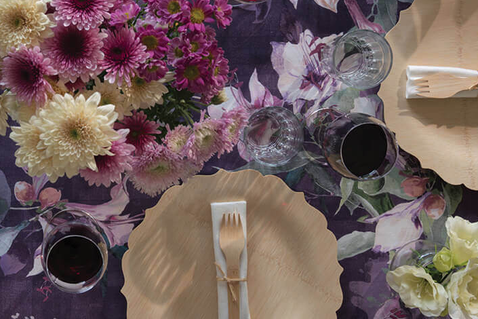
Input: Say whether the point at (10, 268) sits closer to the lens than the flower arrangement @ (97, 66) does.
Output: no
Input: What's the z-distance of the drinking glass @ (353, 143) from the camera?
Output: around 108.1cm
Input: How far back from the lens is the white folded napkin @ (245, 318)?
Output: around 115.2cm
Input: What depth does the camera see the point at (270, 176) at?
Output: around 116.4cm
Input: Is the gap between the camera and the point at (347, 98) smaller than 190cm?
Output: yes
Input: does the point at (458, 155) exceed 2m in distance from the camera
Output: no
